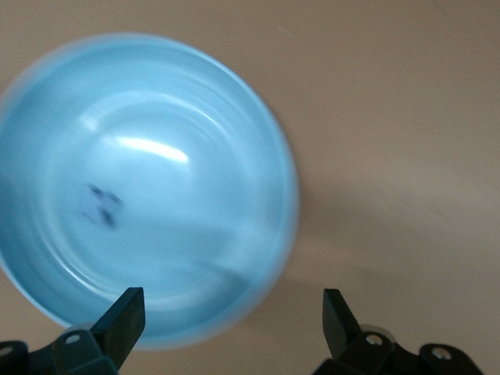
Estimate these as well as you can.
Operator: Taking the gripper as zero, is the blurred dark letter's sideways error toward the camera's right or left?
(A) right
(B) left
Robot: (B)
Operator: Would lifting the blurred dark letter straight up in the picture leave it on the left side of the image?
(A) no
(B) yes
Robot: (B)
